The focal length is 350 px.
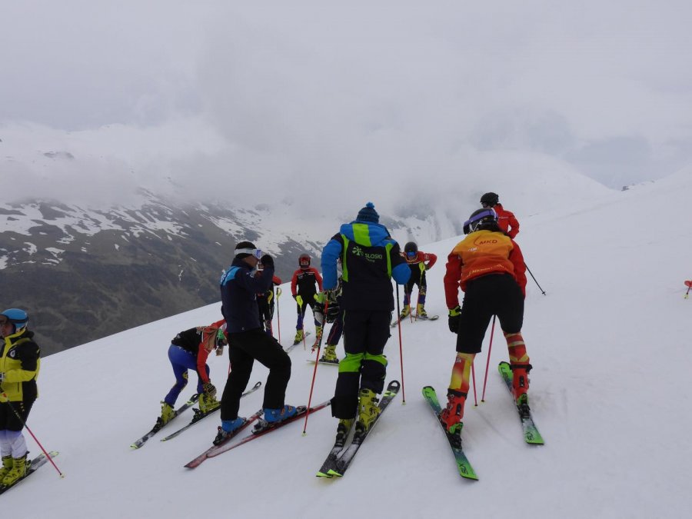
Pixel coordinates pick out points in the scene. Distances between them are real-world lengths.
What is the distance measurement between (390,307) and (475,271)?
113cm

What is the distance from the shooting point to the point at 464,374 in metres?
3.77

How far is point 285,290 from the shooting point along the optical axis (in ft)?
76.8

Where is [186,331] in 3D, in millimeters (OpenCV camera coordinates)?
(-3164, 1433, 6973)

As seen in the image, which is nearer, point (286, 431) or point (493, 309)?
point (493, 309)

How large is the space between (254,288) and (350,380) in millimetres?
1930

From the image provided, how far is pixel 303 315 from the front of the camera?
35.2 feet

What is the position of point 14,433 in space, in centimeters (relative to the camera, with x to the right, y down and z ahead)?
(-539, 282, 571)

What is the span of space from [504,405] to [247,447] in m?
3.36

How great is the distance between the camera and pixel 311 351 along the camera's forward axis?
960 centimetres

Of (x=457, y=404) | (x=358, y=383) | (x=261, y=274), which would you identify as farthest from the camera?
(x=261, y=274)

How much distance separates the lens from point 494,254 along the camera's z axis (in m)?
4.01

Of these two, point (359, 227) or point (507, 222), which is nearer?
point (359, 227)

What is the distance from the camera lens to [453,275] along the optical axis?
4352 mm

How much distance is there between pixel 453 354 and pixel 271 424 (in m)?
3.48

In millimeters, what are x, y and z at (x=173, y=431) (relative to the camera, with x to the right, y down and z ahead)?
(-3060, 3054, 6234)

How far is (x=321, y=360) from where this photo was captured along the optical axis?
7930mm

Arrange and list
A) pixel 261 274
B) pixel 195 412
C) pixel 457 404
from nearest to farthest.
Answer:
pixel 457 404 → pixel 261 274 → pixel 195 412

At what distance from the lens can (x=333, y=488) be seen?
3266 mm

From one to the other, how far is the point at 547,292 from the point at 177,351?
28.6 feet

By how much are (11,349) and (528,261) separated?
15192 mm

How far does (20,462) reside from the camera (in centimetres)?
575

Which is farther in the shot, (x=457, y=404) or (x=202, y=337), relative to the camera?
(x=202, y=337)
